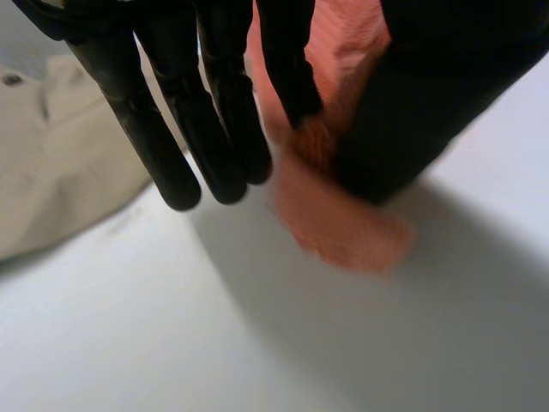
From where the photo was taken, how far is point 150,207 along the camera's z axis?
0.649ft

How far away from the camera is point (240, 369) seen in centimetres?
14.2

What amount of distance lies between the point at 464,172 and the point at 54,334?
22.8 centimetres

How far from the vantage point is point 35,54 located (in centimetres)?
59.7

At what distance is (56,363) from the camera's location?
160 mm

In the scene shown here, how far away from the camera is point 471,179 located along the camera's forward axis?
174 mm

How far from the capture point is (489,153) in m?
0.18

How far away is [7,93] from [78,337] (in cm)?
27.2

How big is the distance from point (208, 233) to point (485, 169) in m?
0.15

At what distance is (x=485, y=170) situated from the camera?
175 mm

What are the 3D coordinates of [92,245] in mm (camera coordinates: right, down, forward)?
(-105, 21, 192)

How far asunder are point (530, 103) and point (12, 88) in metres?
0.42

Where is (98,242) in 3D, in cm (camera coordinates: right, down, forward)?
(-10.2, 1.9, 19.2)

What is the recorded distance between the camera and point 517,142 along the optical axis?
180mm

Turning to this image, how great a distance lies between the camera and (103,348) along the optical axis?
15.9cm

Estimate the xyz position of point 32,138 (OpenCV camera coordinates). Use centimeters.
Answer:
(-19.4, -5.6, 26.6)
